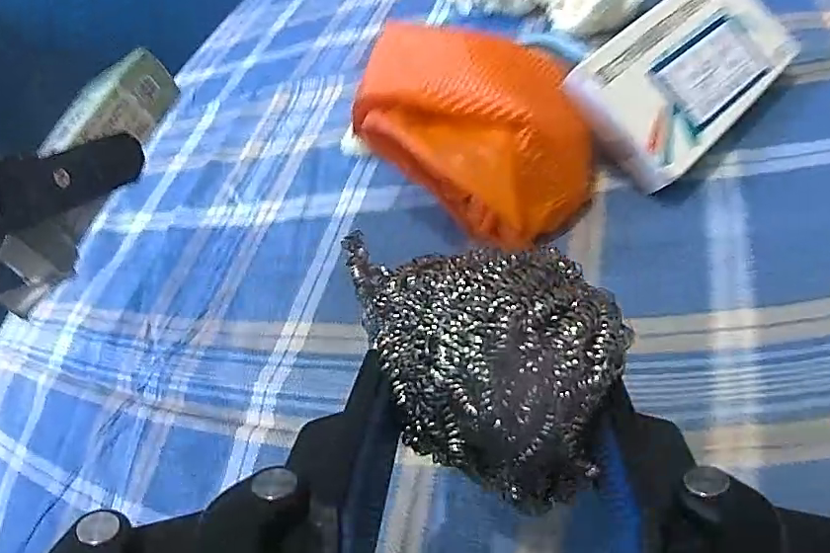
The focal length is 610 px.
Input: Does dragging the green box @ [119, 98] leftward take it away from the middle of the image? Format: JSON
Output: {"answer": "yes"}
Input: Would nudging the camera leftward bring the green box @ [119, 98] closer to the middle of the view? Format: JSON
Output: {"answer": "yes"}
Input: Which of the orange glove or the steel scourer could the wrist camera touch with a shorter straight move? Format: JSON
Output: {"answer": "the steel scourer"}
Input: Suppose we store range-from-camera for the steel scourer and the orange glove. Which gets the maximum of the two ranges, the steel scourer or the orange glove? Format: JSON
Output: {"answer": "the orange glove"}
